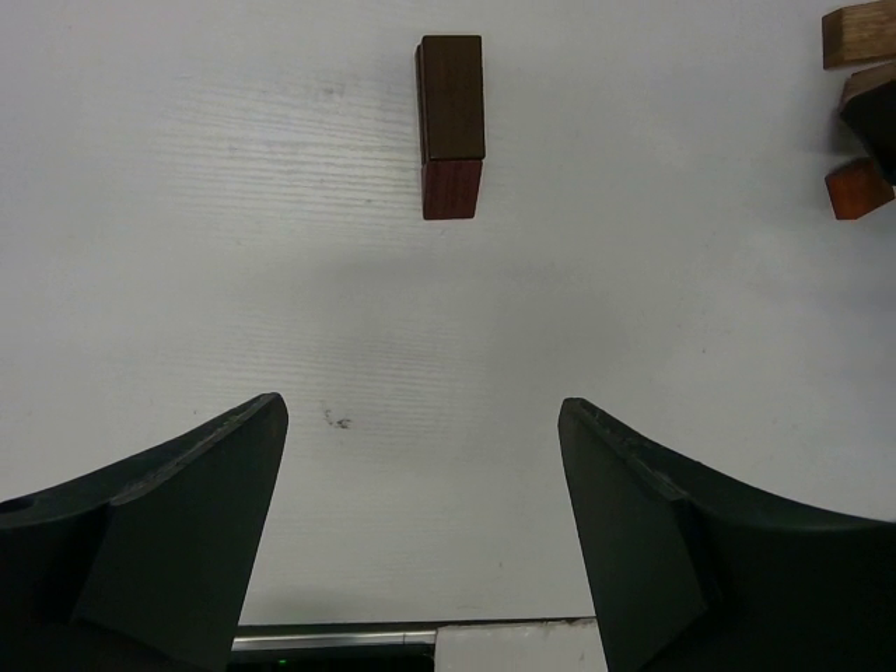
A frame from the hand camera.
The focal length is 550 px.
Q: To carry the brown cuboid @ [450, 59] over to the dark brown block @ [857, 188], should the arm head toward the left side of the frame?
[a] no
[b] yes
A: a
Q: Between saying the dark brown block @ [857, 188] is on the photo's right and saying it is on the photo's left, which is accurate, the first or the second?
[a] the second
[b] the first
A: b
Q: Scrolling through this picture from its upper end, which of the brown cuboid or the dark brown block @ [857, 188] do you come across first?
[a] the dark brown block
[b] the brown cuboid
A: b
